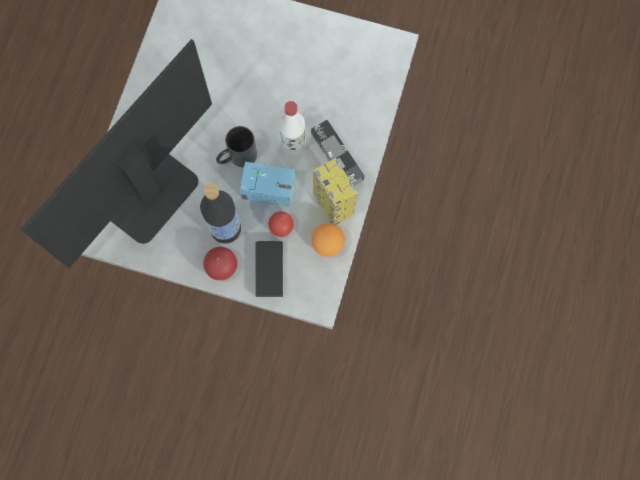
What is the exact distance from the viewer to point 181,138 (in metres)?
2.03

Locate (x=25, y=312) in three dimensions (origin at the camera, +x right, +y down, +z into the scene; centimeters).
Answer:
(-102.4, 25.2, 293.9)

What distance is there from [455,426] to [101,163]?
1630 millimetres

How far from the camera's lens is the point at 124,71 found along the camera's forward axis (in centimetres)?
317.5

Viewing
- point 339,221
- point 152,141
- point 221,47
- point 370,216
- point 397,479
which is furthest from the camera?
point 370,216

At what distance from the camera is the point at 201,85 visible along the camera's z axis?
1931mm

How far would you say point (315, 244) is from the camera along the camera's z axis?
1.99 m

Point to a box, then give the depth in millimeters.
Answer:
(337, 150), 2080 millimeters

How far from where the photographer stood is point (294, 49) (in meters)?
2.19

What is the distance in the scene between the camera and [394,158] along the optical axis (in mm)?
3092

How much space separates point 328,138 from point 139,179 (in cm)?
48.0

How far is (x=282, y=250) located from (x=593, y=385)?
142.0cm

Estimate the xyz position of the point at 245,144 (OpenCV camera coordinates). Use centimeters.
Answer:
(-18.6, -23.9, 211.5)

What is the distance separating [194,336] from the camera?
2921 millimetres

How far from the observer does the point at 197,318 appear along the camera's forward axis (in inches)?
115.64

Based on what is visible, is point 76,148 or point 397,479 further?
point 76,148

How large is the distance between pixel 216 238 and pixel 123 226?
23.3 cm

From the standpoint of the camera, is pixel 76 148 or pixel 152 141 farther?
pixel 76 148
